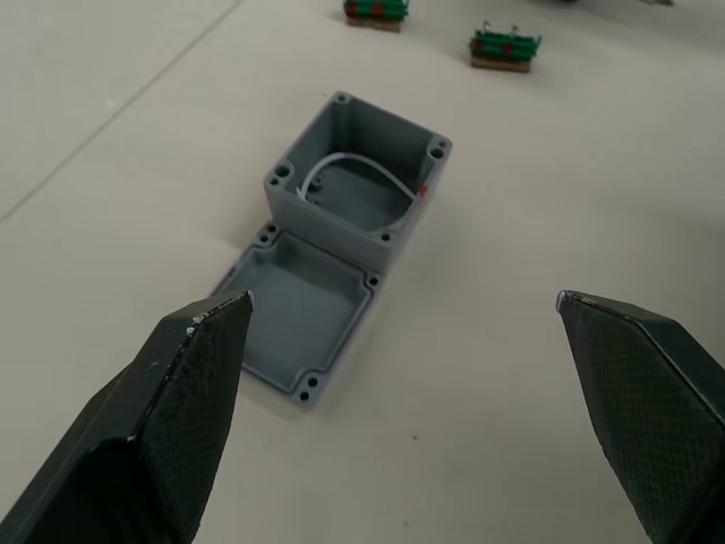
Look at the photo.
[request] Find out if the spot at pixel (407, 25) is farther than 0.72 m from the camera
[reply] nope
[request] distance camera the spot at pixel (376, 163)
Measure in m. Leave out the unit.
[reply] 0.271
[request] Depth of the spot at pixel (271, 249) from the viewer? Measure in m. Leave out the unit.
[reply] 0.237
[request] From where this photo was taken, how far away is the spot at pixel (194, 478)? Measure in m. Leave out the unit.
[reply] 0.068
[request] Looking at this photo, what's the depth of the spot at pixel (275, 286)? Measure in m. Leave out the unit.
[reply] 0.232
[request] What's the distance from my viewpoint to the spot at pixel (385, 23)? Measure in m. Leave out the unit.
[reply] 0.335
